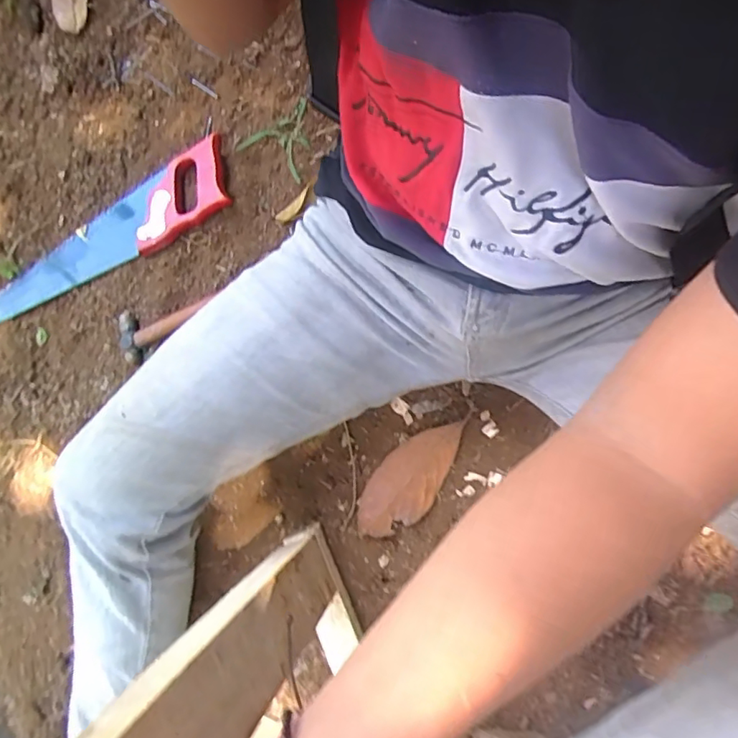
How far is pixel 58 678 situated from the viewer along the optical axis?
0.732 metres

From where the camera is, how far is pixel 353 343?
471mm

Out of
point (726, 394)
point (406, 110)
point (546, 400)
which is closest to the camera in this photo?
point (726, 394)

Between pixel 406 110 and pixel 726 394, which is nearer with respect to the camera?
pixel 726 394

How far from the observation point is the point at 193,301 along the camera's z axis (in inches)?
25.87

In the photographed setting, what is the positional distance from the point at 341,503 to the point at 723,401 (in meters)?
0.445

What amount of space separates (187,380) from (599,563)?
14.07 inches

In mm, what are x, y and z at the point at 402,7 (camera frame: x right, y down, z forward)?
(15, -163, 247)

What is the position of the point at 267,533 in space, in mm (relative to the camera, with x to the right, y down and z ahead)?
(-113, 183, 610)

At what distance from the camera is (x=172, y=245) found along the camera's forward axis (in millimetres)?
668

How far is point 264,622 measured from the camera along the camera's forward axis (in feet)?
1.255

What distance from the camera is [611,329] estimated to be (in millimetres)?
399

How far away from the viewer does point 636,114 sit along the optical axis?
0.740ft

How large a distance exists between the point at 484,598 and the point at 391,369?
0.278 metres

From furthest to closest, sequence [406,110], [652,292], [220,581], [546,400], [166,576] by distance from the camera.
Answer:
[220,581] → [166,576] → [546,400] → [652,292] → [406,110]

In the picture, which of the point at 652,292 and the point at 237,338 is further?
the point at 237,338

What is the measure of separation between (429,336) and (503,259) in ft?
0.364

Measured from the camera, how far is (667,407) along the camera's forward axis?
222 mm

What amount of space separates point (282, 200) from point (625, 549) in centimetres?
55.6

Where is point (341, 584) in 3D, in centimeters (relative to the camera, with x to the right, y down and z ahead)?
(-2.9, 22.8, 58.1)

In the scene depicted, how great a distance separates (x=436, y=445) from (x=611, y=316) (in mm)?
245

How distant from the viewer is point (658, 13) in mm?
196
